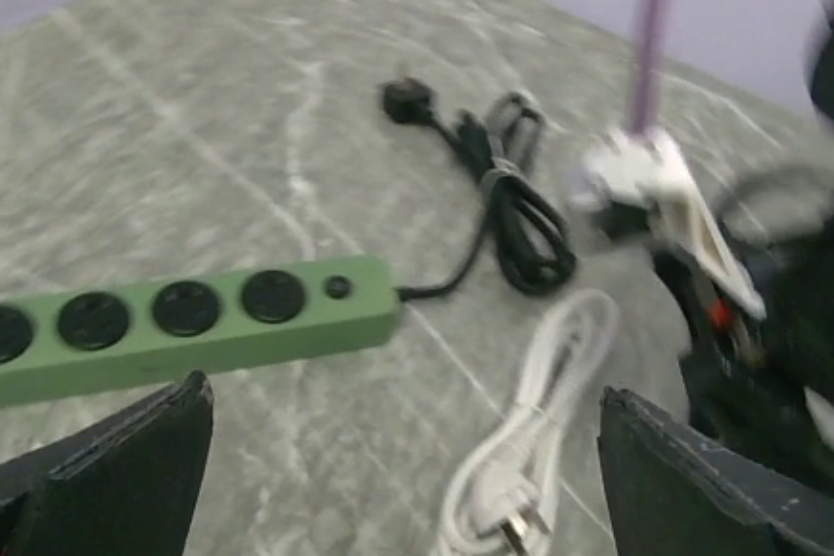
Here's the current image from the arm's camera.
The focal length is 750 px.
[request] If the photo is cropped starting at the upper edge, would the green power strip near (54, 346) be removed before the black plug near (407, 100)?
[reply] No
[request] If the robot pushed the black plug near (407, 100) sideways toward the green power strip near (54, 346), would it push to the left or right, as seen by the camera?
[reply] Left
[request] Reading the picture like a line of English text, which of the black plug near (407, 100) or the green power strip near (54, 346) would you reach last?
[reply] The black plug
